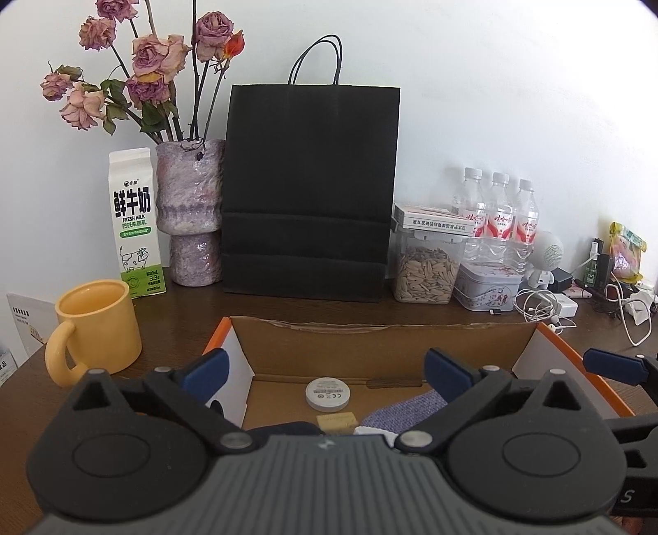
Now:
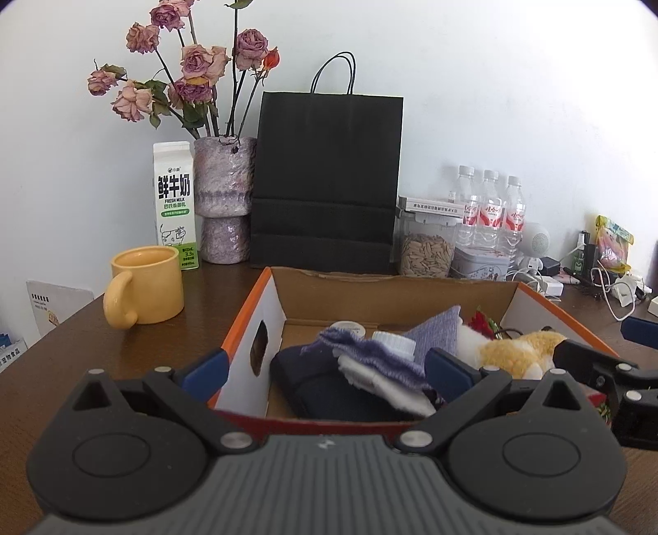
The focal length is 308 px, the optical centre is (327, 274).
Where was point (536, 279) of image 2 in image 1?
[548, 299]
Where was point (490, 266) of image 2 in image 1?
[499, 286]
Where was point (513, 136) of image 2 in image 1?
[524, 133]
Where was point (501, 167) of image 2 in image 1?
[512, 168]
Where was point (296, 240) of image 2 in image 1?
[274, 260]
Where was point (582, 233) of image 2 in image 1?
[595, 242]
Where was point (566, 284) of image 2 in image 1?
[578, 300]
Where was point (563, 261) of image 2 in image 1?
[575, 273]
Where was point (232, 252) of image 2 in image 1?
[202, 273]
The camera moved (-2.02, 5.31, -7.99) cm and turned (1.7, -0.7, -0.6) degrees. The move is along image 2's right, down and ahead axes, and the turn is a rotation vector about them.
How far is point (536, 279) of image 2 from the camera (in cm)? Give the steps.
Match in image 1: (548, 299)
Lens distortion: too large to triangulate
Depth by eye ≈ 51.7 cm
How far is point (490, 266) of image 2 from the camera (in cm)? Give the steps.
Match in image 1: (499, 286)
Lens distortion: too large to triangulate
Depth by eye ≈ 52.4 cm
